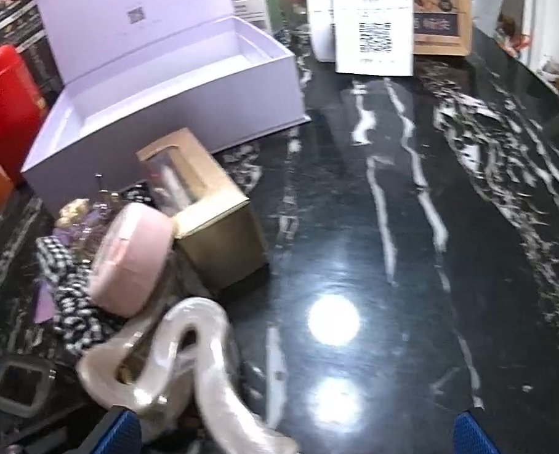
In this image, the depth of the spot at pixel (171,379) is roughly 12.7 centimeters.
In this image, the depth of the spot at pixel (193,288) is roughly 17.7 centimeters.
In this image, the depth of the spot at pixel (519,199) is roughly 19.7 centimeters.
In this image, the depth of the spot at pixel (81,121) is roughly 40.4 centimeters.
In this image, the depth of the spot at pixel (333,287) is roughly 17.9 centimeters.
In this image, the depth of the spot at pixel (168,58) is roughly 42.1 centimeters.
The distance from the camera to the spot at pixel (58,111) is 34.4 centimeters.
